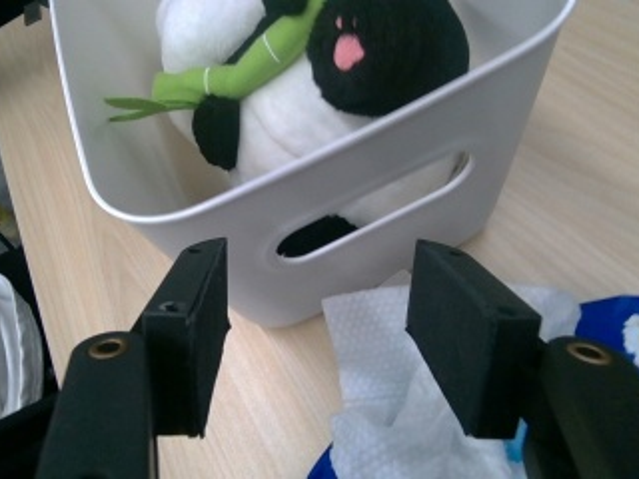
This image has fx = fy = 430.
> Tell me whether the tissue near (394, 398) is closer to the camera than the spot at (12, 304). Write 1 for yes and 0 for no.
1
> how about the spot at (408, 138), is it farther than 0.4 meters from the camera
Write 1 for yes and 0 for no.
0
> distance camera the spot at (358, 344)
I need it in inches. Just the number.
7.6
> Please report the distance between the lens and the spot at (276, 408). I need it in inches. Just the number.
9.5
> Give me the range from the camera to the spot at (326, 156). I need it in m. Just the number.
0.138
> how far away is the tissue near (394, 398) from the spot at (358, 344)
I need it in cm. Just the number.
3.0
